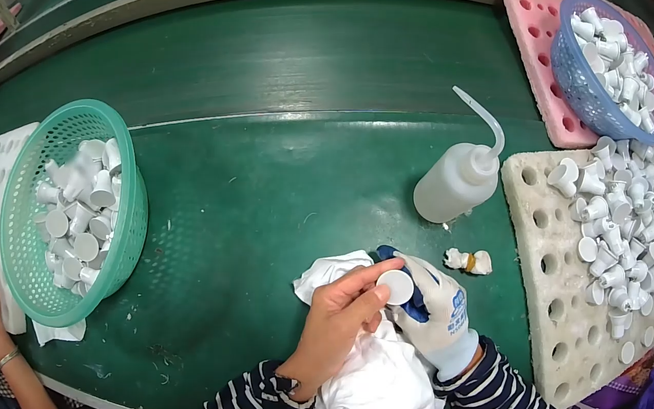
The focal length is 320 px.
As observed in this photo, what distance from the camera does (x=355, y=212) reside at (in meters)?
0.37

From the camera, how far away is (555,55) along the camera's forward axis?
35.5 cm

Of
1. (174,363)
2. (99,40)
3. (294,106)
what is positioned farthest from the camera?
(99,40)

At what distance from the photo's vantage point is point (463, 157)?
26.3cm

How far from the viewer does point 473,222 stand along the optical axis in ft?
1.19

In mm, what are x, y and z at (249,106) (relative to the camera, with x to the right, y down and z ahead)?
(-109, -134, 414)

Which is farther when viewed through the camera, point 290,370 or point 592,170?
point 592,170

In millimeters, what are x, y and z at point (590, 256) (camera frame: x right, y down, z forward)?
(343, 70, 302)

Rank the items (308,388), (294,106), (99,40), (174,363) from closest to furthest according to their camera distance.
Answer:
(308,388), (174,363), (294,106), (99,40)

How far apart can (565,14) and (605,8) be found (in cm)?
18.1

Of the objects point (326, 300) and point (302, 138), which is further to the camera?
point (302, 138)

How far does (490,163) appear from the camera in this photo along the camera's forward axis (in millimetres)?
244

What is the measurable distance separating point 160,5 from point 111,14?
117mm

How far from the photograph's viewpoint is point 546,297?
0.30 m

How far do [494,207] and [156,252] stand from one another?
436 millimetres

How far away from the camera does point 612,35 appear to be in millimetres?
287

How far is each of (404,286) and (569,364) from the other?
27.1 centimetres

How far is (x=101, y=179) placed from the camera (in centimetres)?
31.7

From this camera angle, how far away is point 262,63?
17.20 inches

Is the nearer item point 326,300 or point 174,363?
point 326,300

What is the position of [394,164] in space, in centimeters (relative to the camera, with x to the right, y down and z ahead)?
(8.4, -4.9, 38.2)

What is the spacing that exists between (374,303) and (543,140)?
1.189 feet

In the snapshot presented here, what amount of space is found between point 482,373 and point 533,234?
180mm
